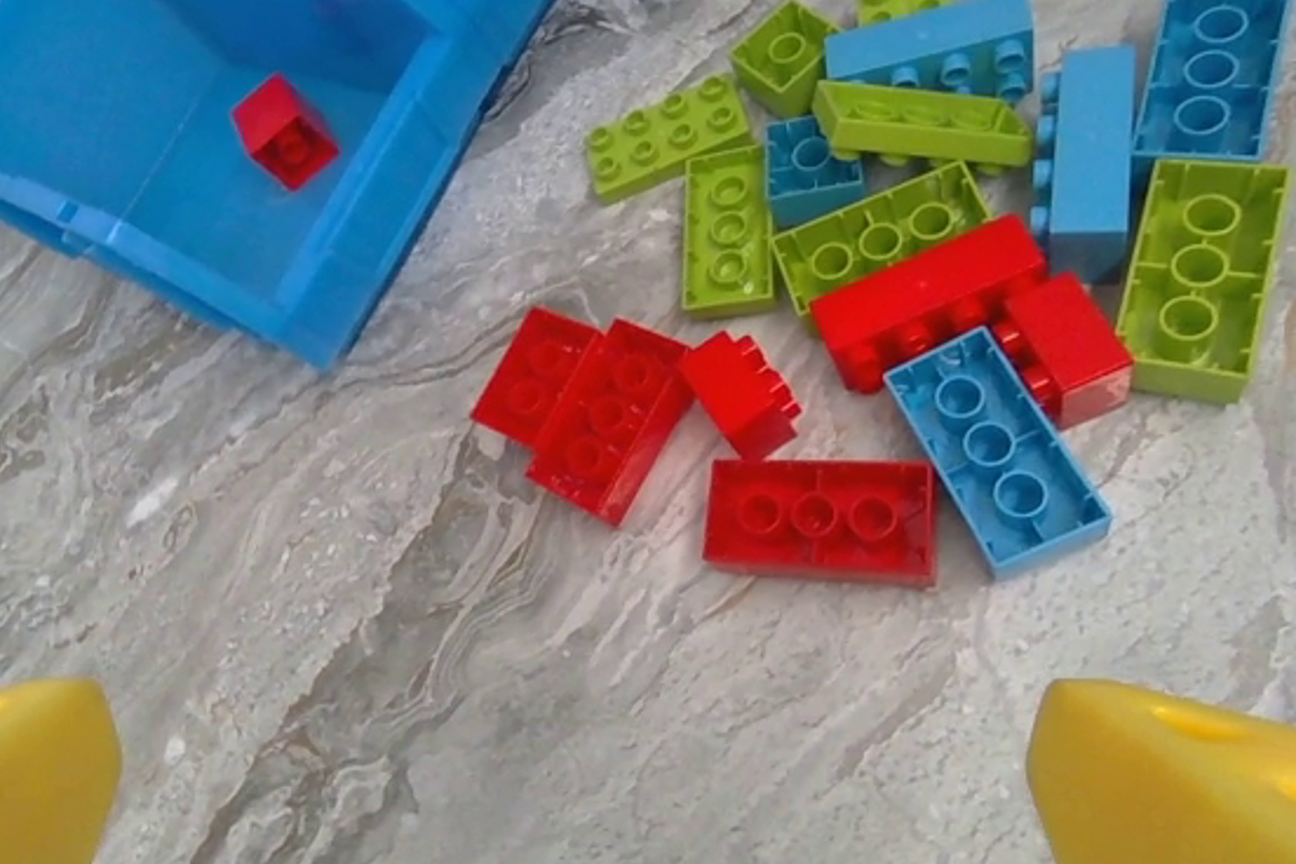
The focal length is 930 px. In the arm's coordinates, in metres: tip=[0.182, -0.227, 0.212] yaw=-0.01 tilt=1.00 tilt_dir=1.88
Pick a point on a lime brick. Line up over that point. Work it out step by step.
Lime brick: at (1210, 226)
Where the gripper would land: (885, 811)
Gap right in the picture ≈ 0.113 m
Gap up in the picture ≈ 0.147 m
Picture right, in the arm's axes = (cos(yaw), sin(yaw)) = (cos(-0.01), sin(-0.01)) = (1.000, -0.010)
Picture up, in the arm's axes = (-sin(yaw), cos(yaw)) = (0.010, 1.000)
Move = gap right * picture right + gap up * picture up = 0.113 * (1.000, -0.010) + 0.147 * (0.010, 1.000) = (0.114, 0.146) m
Goal = tip + move = (0.182, -0.227) + (0.114, 0.146) = (0.296, -0.081) m
Length of the move = sqrt(0.114^2 + 0.146^2) = 0.185 m
Lined up to begin with (within 0.02 m)? 0.185 >= 0.02, so no
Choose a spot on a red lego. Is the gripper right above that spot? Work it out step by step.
Red lego: at (813, 520)
Where the gripper would land: (885, 811)
Gap right in the picture ≈ -0.006 m
Gap up in the picture ≈ 0.078 m
Picture right, in the arm's axes = (cos(yaw), sin(yaw)) = (cos(-0.01), sin(-0.01)) = (1.000, -0.010)
Picture up, in the arm's axes = (-sin(yaw), cos(yaw)) = (0.010, 1.000)
Move = gap right * picture right + gap up * picture up = -0.006 * (1.000, -0.010) + 0.078 * (0.010, 1.000) = (-0.005, 0.078) m
Goal = tip + move = (0.182, -0.227) + (-0.005, 0.078) = (0.177, -0.149) m
Length of the move = sqrt((-0.005)^2 + 0.078^2) = 0.078 m
Lined up (within 0.02 m)? 0.078 >= 0.02, so no
